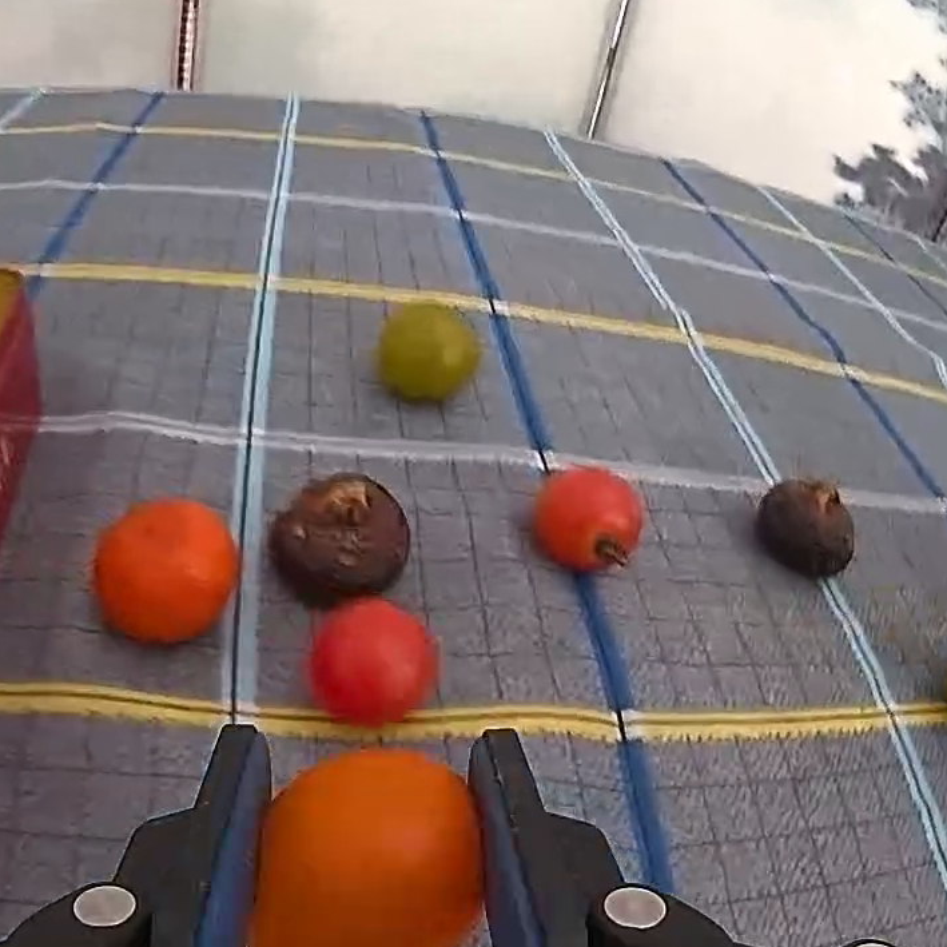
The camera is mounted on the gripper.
**Question:** If the camera photo were rotated 180 degrees, which side of the brown fruit at (x=802, y=520) would the green fruit at (x=424, y=351) appear on: left or right?
**Answer:** Right.

**Question:** If this photo were printed on thin paper and viewed from the back against a light, which side would the brown fruit at (x=802, y=520) be on, left or right?
**Answer:** Left.

